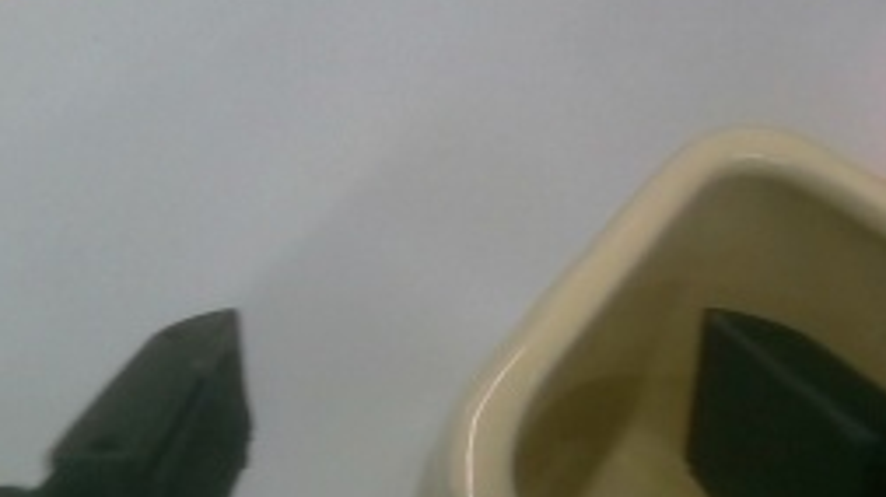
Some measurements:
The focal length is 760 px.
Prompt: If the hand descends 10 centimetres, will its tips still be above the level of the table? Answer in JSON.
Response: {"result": false}

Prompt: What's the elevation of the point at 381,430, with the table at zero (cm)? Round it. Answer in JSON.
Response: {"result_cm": 0}

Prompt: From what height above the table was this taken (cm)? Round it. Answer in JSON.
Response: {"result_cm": 19}

